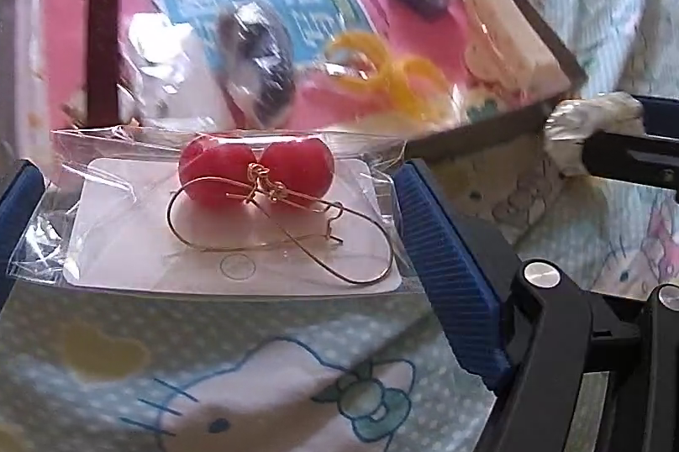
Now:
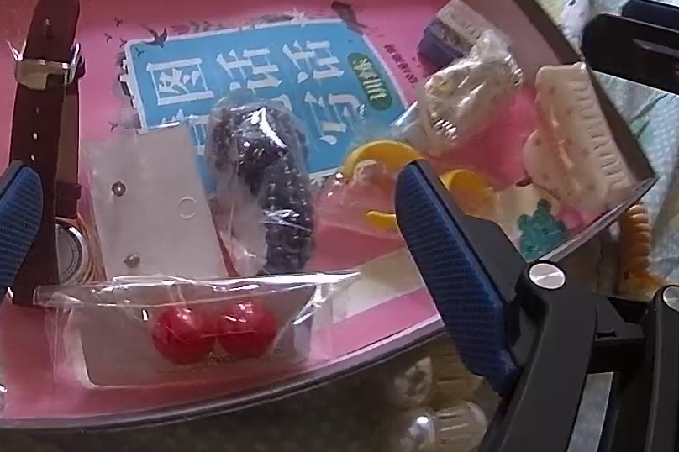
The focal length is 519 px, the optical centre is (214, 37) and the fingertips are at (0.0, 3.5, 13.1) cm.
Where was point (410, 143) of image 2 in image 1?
[373, 43]
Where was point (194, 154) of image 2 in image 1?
[207, 47]
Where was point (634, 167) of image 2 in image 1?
[569, 70]
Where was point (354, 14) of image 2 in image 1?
out of view
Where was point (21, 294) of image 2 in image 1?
[82, 127]
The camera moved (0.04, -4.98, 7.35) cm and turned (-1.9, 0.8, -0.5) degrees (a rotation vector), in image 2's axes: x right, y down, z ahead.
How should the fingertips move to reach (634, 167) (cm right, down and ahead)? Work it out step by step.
Same point in image 1: (569, 70)
Lens distortion: too large to triangulate
Depth ≈ 18.5 cm
Right of the camera ≈ 20.5 cm
Down from the camera ≈ 6.4 cm
Offset = (right, down, depth) − fingertips = (20.5, 6.4, 18.5) − (0.0, 3.5, 13.1) = (20.5, 2.9, 5.4) cm
Would closing now pinch that exact spot? no
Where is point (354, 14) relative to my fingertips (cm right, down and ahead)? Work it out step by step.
Same point in image 1: out of view, so can't triangulate
Depth ≈ 27.5 cm
Right of the camera ≈ 7.6 cm
Down from the camera ≈ -1.2 cm
Offset = (right, down, depth) − fingertips = (7.6, -1.2, 27.5) − (0.0, 3.5, 13.1) = (7.6, -4.7, 14.4) cm
Would closing now pinch that exact spot? no
